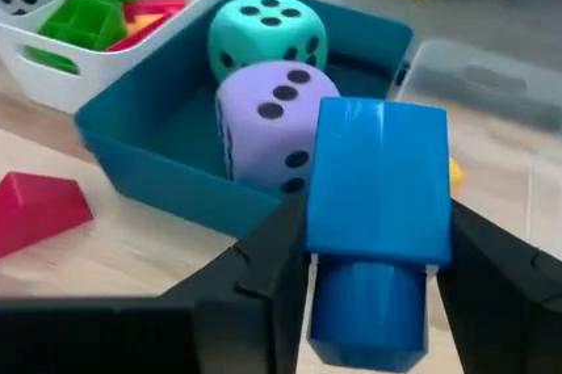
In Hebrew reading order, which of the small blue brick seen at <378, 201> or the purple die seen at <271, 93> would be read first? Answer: the small blue brick
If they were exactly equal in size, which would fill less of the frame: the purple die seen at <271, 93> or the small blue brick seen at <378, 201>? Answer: the purple die
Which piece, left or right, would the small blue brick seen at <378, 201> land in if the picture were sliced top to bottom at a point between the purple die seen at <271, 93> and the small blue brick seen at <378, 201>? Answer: right
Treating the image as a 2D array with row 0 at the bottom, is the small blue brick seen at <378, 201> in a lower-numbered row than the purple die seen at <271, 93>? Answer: yes
